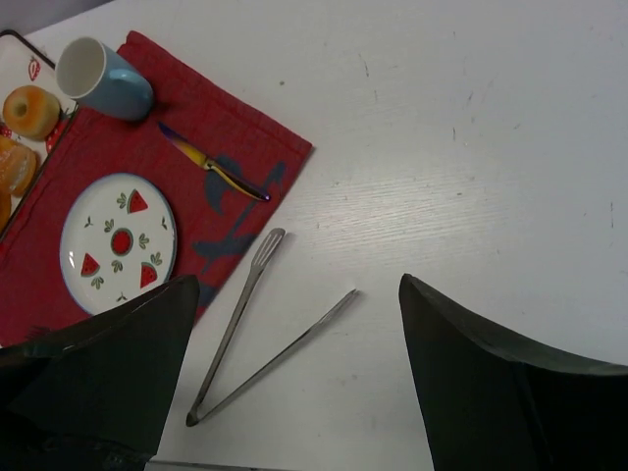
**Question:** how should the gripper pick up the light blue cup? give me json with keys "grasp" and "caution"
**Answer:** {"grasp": "close gently around the cup's body or its handle", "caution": "don't squeeze hard or knock it over"}

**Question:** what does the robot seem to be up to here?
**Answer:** setting or clearing a table

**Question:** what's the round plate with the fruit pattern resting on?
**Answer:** the plate is on the red cloth.

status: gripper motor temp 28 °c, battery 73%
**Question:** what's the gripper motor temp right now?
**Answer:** 28 °c

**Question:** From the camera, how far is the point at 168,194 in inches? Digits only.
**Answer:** 20.9

